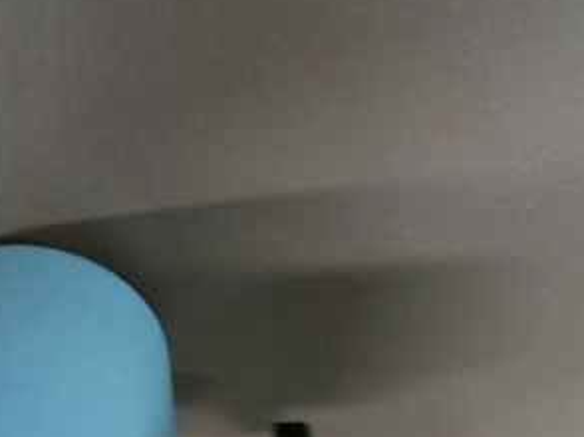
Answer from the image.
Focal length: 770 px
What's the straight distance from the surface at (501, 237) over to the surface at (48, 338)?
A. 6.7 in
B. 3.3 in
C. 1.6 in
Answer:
B
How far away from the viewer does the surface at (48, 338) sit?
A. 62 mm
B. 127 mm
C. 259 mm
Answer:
B
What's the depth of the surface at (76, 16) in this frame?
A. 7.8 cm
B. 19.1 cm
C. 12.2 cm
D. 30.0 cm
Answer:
C
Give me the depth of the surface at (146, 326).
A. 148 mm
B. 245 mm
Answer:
A
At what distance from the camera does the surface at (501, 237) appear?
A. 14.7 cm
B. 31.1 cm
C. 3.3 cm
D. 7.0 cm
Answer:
A
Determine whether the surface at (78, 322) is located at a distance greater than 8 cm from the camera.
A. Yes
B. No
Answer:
A
